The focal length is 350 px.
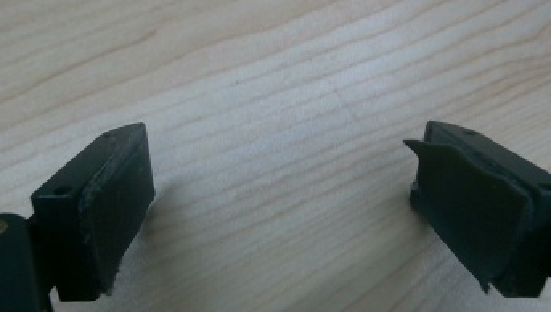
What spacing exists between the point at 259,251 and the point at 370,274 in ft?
0.10

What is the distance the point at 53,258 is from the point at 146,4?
10.8 cm

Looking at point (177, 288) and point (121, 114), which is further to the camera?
point (121, 114)

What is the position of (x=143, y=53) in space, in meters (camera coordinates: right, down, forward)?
(-0.048, -0.037, 0.124)

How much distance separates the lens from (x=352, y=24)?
0.13 m

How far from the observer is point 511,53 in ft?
0.42

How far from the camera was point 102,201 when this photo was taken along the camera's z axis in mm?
64

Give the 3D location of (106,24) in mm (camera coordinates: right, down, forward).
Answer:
(-65, -50, 130)

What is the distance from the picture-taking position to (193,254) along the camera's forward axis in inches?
3.74

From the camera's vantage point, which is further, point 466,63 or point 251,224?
point 466,63

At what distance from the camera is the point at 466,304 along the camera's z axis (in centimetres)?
9.2

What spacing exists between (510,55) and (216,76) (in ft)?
0.34

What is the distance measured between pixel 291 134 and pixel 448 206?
0.164ft

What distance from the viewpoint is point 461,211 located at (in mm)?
75

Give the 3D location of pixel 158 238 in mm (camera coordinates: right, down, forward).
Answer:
(-33, 23, 97)

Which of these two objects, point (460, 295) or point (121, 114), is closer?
point (460, 295)

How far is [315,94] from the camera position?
118mm

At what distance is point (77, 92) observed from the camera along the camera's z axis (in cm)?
11.7

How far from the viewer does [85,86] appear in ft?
0.39

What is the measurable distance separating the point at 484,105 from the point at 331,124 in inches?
2.04
